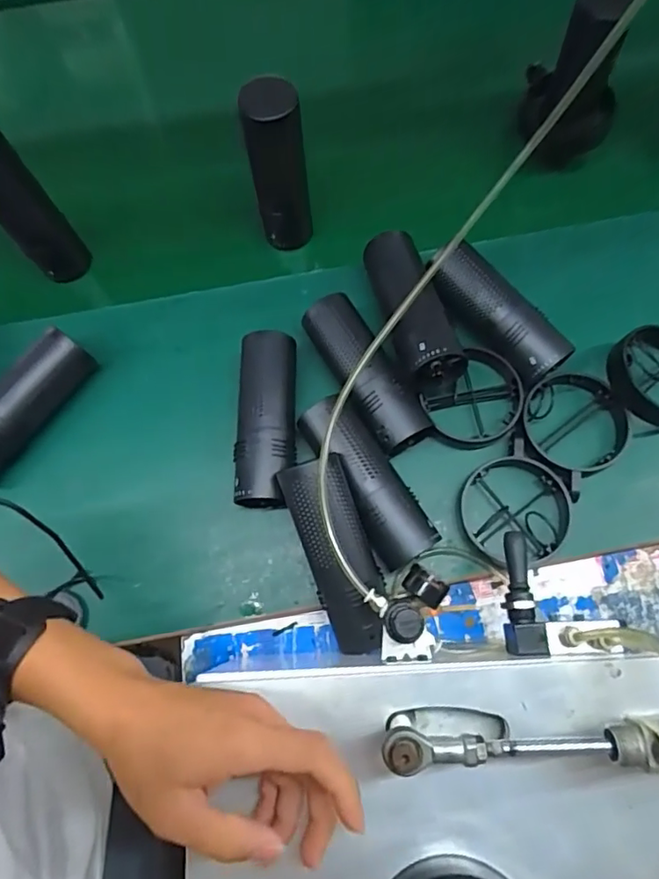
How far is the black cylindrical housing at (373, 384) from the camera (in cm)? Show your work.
Opposite edges: (318, 299), (414, 442)
True size ≈ 16.8 cm
Size in the image = √((414 - 318)² + (442 - 299)²) = 172 px
Focal length ≈ 540 px
Distance = focal length · true size / size in the image = 540 · 16.8 / 172 = 52.7 cm
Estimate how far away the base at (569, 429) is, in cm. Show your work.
Opposite edges: (537, 383), (610, 466)
True size ≈ 10.6 cm
Size in the image = √((610 - 537)² + (466 - 383)²) = 111 px
Distance = focal length · true size / size in the image = 540 · 10.6 / 111 = 51.6 cm
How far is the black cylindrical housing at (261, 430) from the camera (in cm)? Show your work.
Opposite edges: (265, 330), (264, 508)
True size ≈ 17.1 cm
Size in the image = √((265 - 264)² + (508 - 330)²) = 178 px
Distance = focal length · true size / size in the image = 540 · 17.1 / 178 = 51.9 cm
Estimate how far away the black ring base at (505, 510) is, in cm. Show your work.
Opposite edges: (505, 456), (504, 568)
True size ≈ 10.4 cm
Size in the image = √((505 - 504)² + (568 - 456)²) = 112 px
Distance = focal length · true size / size in the image = 540 · 10.4 / 112 = 50.1 cm
